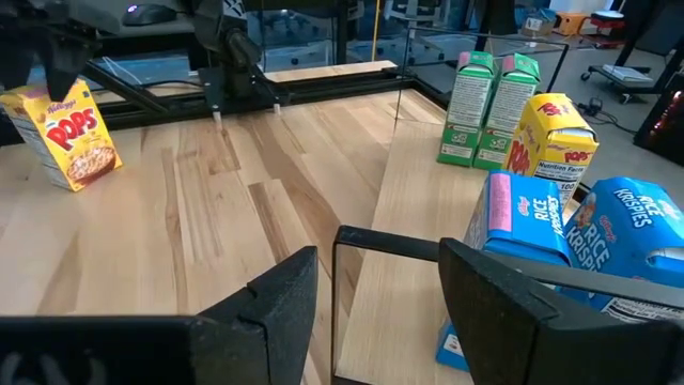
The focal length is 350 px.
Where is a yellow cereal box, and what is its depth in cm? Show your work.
Position in the image: (60, 127)
Edge pixels: (39, 85), (93, 180)
Size in pixels = sqrt((93 - 39)^2 + (180 - 85)^2) = 109 px
Physical size ≈ 12.4 cm
Distance = focal length * physical size / size in pixels = 350 * 12.4 / 109 = 39.8 cm
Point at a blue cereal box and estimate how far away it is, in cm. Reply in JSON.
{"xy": [625, 224], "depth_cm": 18.7}
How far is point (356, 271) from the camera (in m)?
0.365
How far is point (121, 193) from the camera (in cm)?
44.5
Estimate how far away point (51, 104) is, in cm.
39.2
